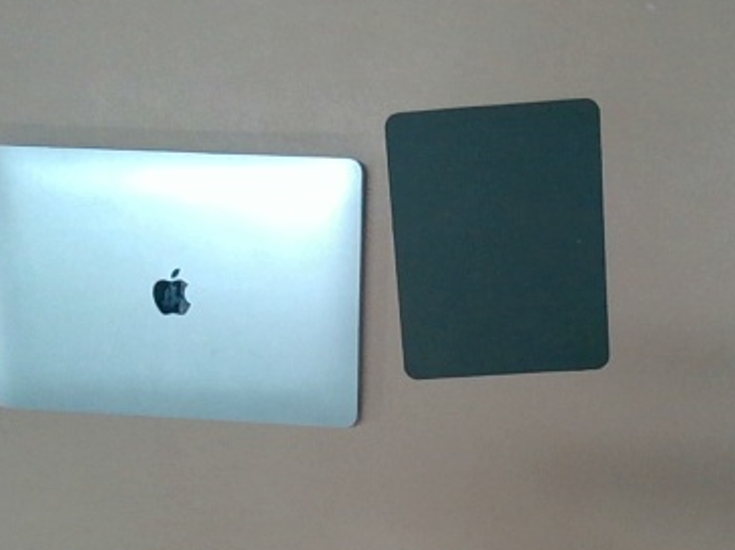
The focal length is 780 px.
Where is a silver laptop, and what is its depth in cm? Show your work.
Pixel: (163, 284)
Endpoints: (164, 414), (174, 153)
Size in the image = sqrt((174 - 164)^2 + (414 - 153)^2) = 261 px
Actual size: about 20.9 cm
Distance = focal length * actual size / size in the image = 780 * 20.9 / 261 = 62.5 cm
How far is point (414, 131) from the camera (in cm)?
59.8
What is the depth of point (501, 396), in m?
0.633
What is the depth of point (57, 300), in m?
0.625
